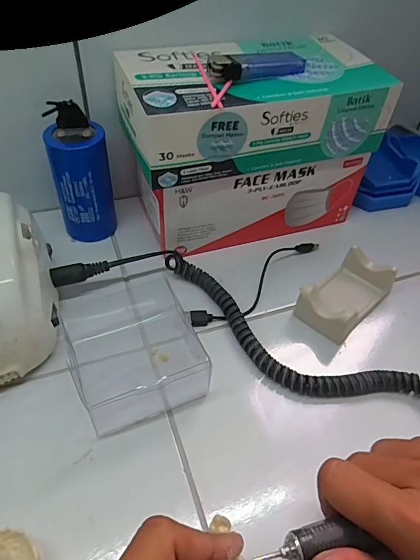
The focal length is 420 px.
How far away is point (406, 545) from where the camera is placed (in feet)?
0.61

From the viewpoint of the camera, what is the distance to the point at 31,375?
11.99 inches

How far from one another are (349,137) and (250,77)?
9.9 cm

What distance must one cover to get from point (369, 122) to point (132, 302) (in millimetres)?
250

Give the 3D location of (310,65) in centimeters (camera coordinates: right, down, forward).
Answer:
(8.4, -18.0, 34.9)

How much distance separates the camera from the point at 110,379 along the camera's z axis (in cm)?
30.4

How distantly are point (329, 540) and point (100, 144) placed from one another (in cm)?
32.4

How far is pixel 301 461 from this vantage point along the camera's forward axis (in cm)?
27.3

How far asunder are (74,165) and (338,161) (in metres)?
0.23

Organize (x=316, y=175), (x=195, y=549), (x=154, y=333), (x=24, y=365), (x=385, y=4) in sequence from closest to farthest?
(x=195, y=549) < (x=24, y=365) < (x=154, y=333) < (x=316, y=175) < (x=385, y=4)

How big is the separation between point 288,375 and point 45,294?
188 mm

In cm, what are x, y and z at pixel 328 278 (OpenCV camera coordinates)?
(10.8, -0.1, 38.1)

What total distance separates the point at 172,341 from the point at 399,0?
48.1 cm

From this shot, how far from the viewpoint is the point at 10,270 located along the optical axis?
0.28 meters

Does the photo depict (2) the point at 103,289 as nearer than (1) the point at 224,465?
No

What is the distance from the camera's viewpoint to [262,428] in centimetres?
28.5

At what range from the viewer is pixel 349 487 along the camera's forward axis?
0.21 meters

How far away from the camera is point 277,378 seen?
0.30 meters

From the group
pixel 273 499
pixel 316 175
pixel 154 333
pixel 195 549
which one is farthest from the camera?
pixel 316 175

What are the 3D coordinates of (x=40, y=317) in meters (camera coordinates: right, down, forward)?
(-0.119, 0.026, 0.293)

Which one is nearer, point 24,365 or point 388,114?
point 24,365

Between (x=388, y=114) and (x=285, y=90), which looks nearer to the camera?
(x=285, y=90)

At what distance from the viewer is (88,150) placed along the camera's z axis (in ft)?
1.13
